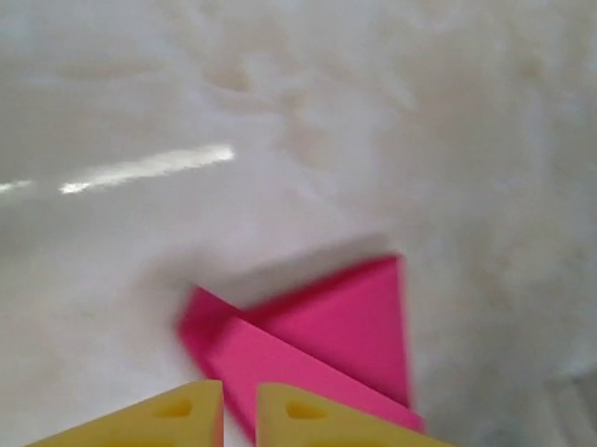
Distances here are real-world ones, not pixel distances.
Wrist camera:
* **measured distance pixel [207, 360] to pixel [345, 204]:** 7 cm
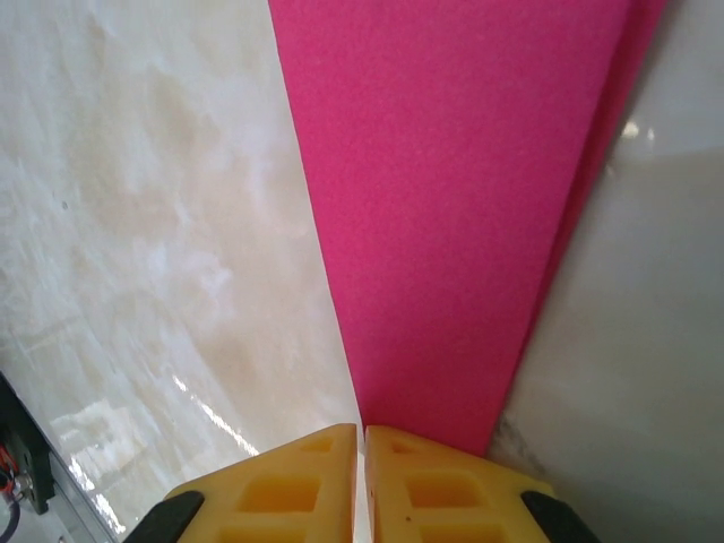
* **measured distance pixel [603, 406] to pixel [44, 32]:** 19 cm
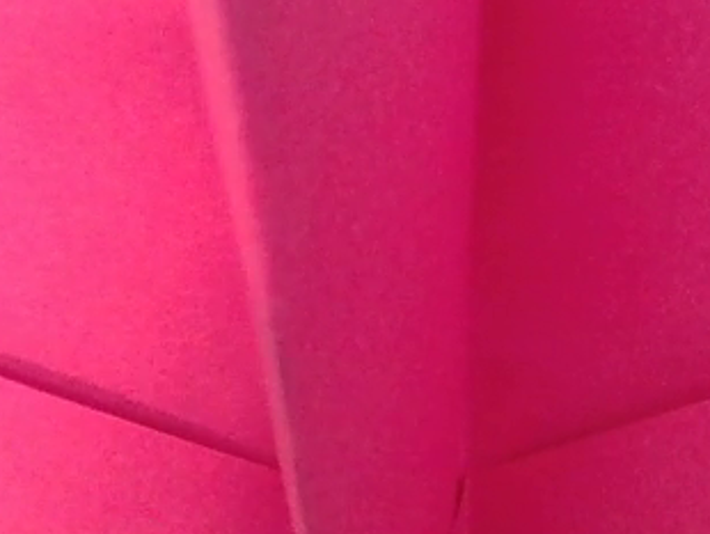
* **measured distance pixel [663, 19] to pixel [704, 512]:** 5 cm
